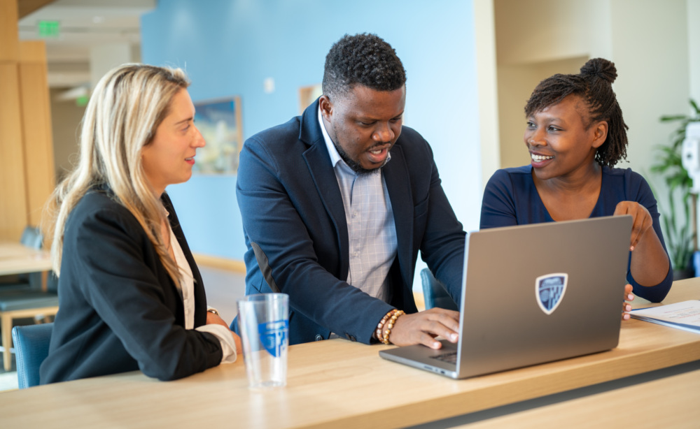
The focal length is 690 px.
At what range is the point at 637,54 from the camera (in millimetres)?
5621

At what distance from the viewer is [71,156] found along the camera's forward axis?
5.95 feet

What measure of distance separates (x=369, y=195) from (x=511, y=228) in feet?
2.84

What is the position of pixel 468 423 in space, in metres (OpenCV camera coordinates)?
(0.20, 0.36, 1.18)

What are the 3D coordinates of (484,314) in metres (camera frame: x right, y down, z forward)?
(0.23, 0.17, 1.17)

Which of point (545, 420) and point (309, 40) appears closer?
point (545, 420)

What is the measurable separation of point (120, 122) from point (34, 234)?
180 inches

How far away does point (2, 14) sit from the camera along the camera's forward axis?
263 inches

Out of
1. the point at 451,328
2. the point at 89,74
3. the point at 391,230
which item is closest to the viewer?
the point at 451,328

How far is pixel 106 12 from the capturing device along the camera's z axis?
29.8ft

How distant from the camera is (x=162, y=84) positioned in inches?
56.5

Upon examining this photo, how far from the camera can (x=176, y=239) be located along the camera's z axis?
163cm

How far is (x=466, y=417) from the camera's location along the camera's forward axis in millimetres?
1212

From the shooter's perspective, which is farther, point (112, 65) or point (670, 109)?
point (112, 65)

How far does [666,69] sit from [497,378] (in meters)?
5.36

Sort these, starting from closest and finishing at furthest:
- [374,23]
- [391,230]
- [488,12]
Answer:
[391,230] < [488,12] < [374,23]

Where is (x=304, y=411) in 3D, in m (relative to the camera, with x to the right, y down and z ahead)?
(-0.07, 0.31, 1.10)

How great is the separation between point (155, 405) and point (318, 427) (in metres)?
0.30

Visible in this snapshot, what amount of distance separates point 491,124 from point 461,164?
1.42ft

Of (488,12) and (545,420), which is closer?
(545,420)

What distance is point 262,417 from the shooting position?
108 cm

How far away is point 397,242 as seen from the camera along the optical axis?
1.99 meters

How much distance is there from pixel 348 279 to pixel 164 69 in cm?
79
